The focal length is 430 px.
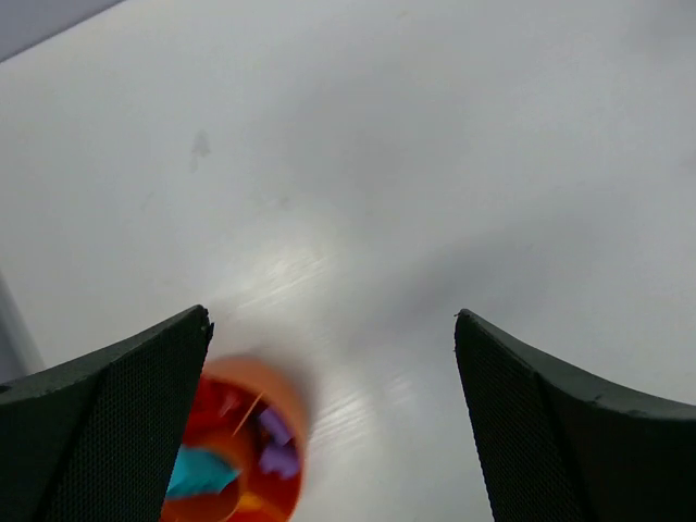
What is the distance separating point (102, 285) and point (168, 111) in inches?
7.55

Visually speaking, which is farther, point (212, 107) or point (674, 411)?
point (212, 107)

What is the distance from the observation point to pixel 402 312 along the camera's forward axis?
1.394 ft

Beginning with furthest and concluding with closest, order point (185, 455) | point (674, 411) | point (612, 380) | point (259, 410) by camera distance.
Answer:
point (612, 380)
point (259, 410)
point (185, 455)
point (674, 411)

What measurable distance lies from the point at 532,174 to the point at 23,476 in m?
0.445

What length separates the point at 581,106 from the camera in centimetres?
42.2

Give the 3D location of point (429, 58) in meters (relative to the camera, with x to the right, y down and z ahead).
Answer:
(0.084, -0.208, 0.428)

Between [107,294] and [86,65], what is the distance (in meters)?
0.240

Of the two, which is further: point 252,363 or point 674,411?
point 252,363

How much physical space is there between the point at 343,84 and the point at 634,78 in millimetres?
292

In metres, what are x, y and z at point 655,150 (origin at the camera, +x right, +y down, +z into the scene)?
(0.307, -0.113, 0.419)

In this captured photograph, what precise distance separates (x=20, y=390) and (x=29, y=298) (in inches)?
17.90

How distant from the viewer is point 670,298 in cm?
41.6

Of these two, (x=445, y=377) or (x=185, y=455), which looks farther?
(x=445, y=377)

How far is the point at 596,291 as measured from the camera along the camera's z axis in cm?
41.9

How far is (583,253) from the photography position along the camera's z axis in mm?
420

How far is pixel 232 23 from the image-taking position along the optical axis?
1.430 ft

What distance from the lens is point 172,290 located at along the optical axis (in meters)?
0.433

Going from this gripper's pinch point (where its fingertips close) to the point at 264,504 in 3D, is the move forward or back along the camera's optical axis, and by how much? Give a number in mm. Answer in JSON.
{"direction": "forward", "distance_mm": 189}

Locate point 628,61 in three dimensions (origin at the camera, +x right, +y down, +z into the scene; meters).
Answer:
(0.282, -0.203, 0.421)

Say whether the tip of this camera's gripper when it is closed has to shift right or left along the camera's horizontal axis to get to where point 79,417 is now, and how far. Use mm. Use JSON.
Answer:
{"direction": "left", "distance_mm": 44}

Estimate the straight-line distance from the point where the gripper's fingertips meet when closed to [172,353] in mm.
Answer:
53

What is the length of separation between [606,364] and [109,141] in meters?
0.553

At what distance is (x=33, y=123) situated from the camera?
442 mm

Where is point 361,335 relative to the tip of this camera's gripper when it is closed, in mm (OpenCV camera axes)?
(21, 54, 277)

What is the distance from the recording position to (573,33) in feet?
1.388

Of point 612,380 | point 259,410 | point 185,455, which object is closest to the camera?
point 185,455
